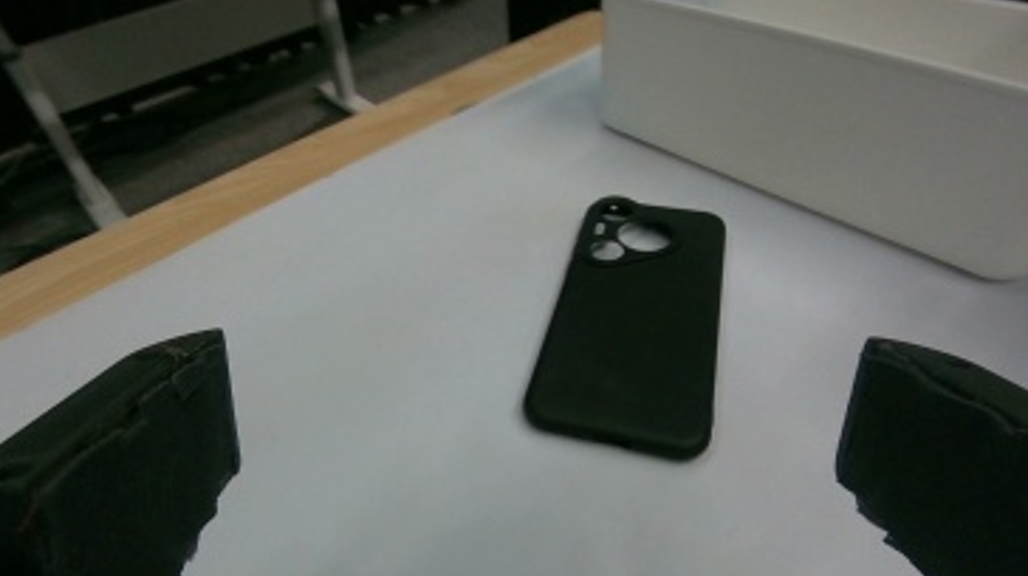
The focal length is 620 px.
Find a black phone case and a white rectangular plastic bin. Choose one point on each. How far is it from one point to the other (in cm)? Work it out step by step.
Black phone case: at (622, 382), depth ≈ 26.6 cm
White rectangular plastic bin: at (876, 103), depth ≈ 29.2 cm
Gap across the image ≈ 18.4 cm
Depth gap = 29.2 - 26.6 = 2.6 cm
Distance = √(gap across the image² + depth gap²) = √(18.4² + 2.6²) = 18.6 cm
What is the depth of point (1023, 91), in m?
0.248
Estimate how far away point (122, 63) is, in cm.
144.9
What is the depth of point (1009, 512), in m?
0.065
